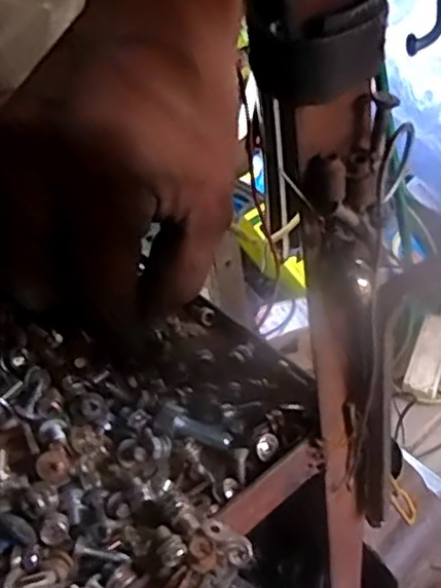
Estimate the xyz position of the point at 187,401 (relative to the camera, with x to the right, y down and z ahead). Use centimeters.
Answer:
(-1.1, 4.1, 24.7)

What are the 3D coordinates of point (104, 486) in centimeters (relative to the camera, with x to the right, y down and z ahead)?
(-3.9, 6.8, 22.9)

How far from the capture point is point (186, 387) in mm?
252

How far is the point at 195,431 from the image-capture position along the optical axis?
235mm

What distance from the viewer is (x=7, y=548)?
20.1 cm

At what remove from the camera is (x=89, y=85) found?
219 mm

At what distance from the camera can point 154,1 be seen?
0.823 feet

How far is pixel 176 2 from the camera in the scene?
9.84 inches

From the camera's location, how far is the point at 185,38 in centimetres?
24.6

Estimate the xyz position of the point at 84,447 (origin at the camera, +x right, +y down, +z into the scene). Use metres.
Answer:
(-0.046, 0.055, 0.235)

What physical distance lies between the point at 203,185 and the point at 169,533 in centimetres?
11.4

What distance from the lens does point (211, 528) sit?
202 millimetres

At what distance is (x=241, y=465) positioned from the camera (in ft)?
0.729
